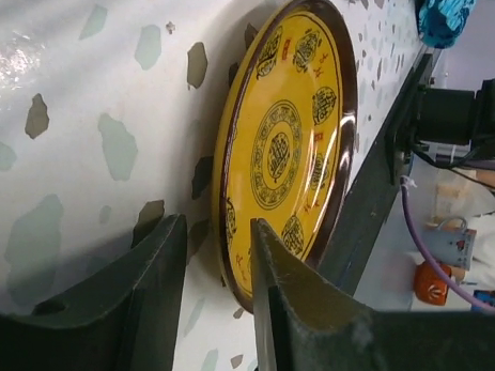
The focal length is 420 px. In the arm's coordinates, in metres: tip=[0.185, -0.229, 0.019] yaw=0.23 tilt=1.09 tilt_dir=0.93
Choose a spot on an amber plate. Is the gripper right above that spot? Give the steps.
Amber plate: at (283, 164)
Spot straight below the gripper: (216, 225)
Offset right in the picture ≈ 0.077 m
Offset up in the picture ≈ 0.005 m
Picture right, in the arm's axes = (cos(yaw), sin(yaw)) = (cos(0.23), sin(0.23)) = (0.974, 0.228)
Picture up, in the arm's axes = (-sin(yaw), cos(yaw)) = (-0.228, 0.974)
Move = offset right × picture right + offset up × picture up = 0.077 × (0.974, 0.228) + 0.005 × (-0.228, 0.974) = (0.074, 0.022) m
Target = tip + move = (0.185, -0.229) + (0.074, 0.022) = (0.259, -0.207) m
Distance to move = √(0.074² + 0.022²) = 0.077 m
Lined up (within 0.02 m)? 0.077 ≥ 0.02, so no
